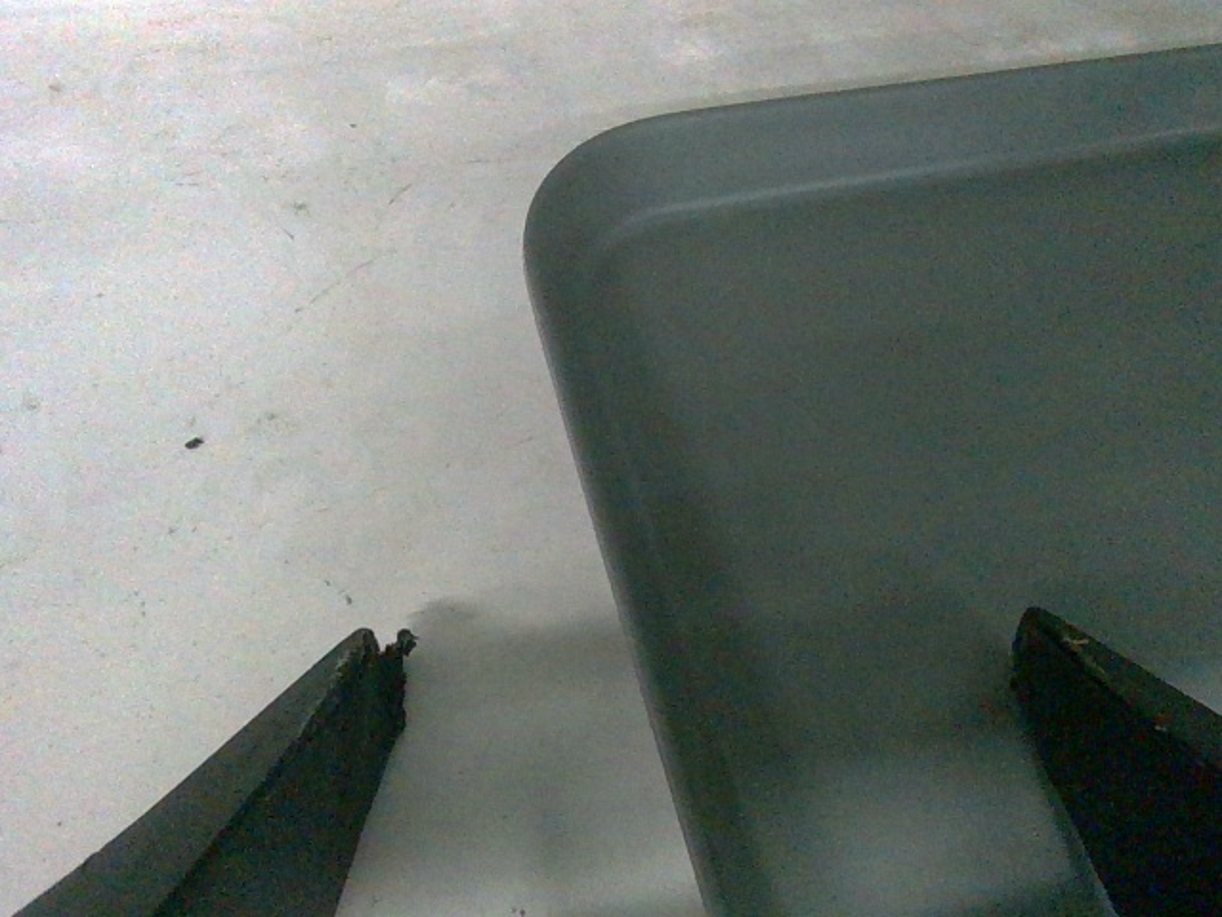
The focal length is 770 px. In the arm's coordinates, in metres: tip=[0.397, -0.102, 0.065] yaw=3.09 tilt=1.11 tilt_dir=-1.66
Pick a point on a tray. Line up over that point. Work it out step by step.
Tray: at (898, 480)
Spot straight below the gripper: (687, 657)
Error right in the image ≈ 0.036 m
Error up in the image ≈ 0.029 m
Image right, in the arm's axes = (cos(yaw), sin(yaw)) = (cos(3.09), sin(3.09)) = (-0.999, 0.052)
Image up, in the arm's axes = (-sin(yaw), cos(yaw)) = (-0.052, -0.999)
Move = error right × image right + error up × image up = 0.036 × (-0.999, 0.052) + 0.029 × (-0.052, -0.999) = (-0.037, -0.027) m
New position = tip + move = (0.397, -0.102) + (-0.037, -0.027) = (0.360, -0.129) m
Length of the move = √((-0.037)² + (-0.027)²) = 0.046 m
Already lined up (within 0.02 m)? 0.046 ≥ 0.02, so no
